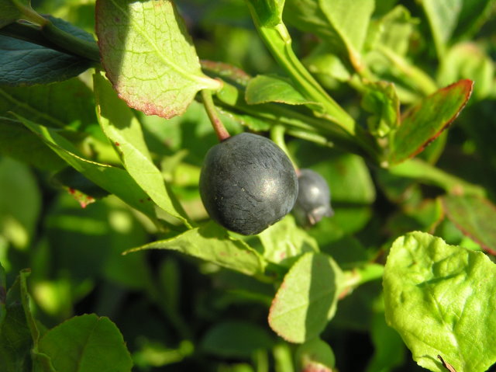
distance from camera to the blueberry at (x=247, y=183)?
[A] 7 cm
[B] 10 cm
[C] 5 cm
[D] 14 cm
A
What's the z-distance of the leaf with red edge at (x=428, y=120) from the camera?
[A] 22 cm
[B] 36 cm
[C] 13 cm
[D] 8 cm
D
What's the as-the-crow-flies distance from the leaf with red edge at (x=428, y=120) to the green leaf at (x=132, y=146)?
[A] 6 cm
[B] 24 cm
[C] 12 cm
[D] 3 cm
D
